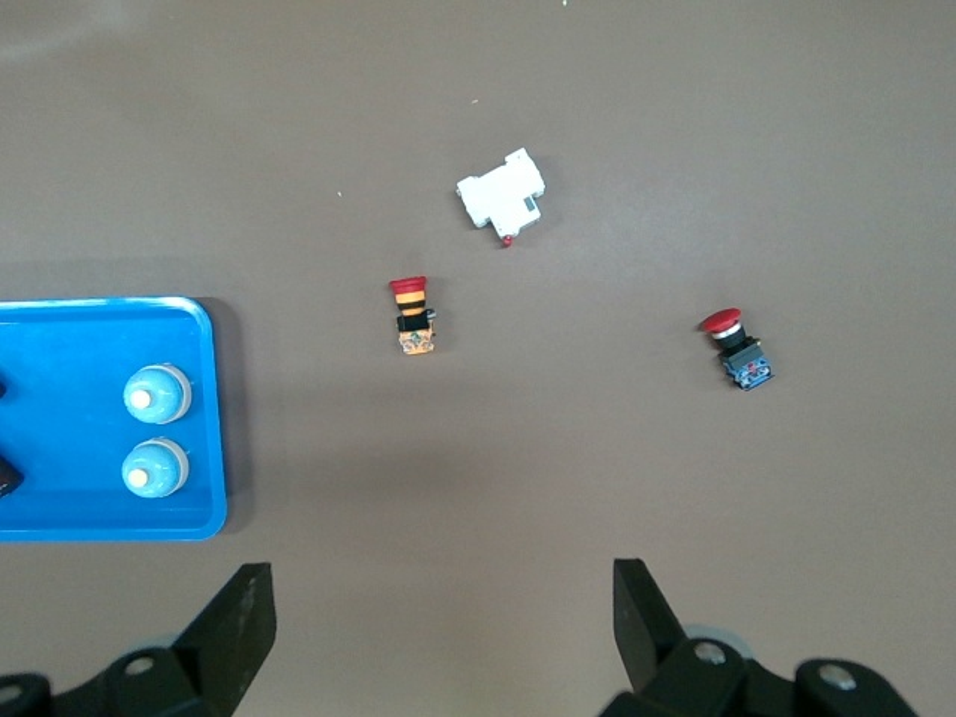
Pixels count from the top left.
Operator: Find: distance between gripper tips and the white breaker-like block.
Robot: 44.9 centimetres
